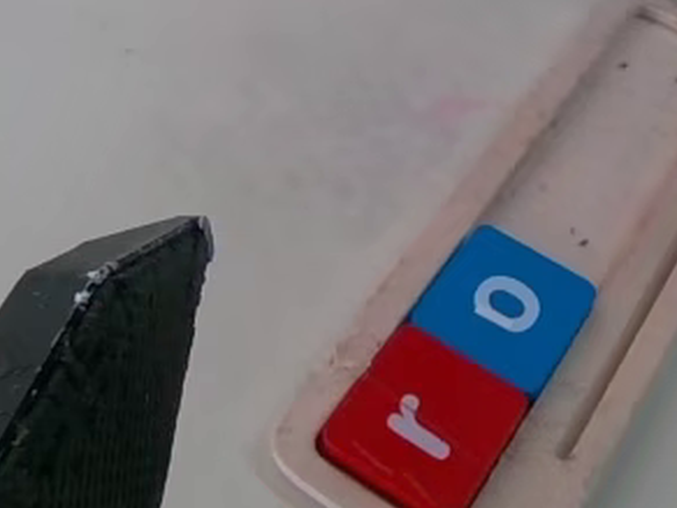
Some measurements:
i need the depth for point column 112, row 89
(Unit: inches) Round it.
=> Roughly 9 inches.
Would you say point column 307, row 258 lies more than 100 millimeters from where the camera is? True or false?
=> True.
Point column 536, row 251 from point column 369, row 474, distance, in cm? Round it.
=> Roughly 6 centimeters.
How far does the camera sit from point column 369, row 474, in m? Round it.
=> Roughly 0.18 meters.
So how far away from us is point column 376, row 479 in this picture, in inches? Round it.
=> Roughly 7 inches.
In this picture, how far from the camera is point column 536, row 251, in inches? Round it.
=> Roughly 8 inches.
